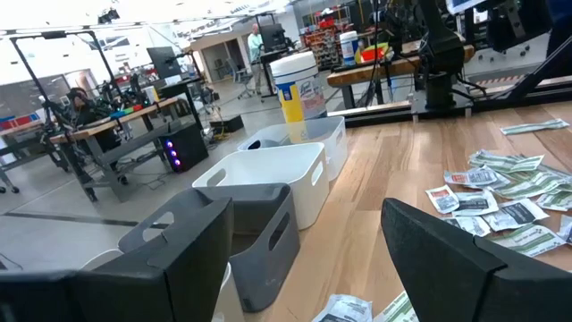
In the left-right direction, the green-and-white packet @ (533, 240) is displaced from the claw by 23.9 cm right.
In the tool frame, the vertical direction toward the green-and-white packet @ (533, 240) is down.
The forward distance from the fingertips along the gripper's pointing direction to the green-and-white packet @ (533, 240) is 15.2 cm.
